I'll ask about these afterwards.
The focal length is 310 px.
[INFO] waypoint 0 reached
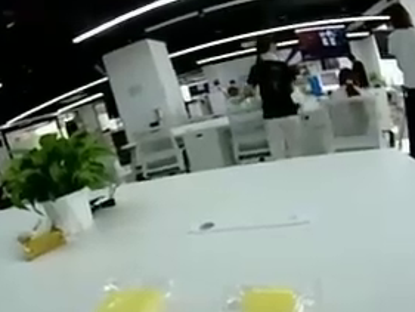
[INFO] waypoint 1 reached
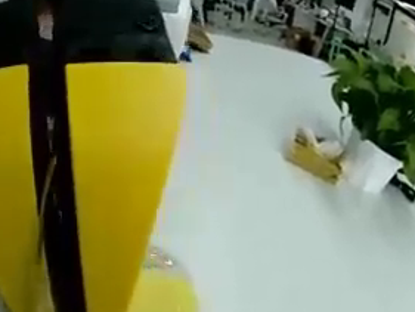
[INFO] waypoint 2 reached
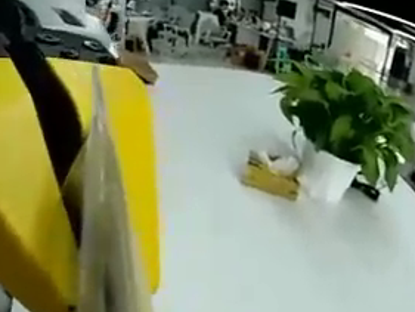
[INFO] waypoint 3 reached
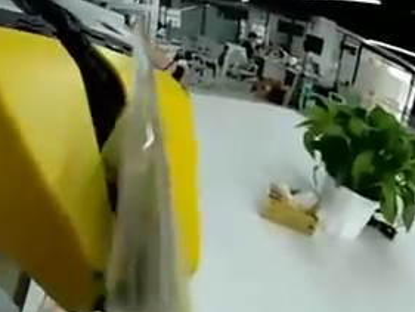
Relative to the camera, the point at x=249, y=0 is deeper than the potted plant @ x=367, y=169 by 496.5 centimeters.
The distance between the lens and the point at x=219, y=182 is 83.1 centimeters.
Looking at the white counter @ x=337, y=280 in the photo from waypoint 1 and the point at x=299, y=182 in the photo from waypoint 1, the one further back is the point at x=299, y=182 in the photo from waypoint 1.
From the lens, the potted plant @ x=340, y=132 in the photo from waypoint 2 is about 57.2 centimeters away.
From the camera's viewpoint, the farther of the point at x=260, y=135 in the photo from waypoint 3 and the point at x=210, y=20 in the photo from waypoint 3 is the point at x=210, y=20 in the photo from waypoint 3.
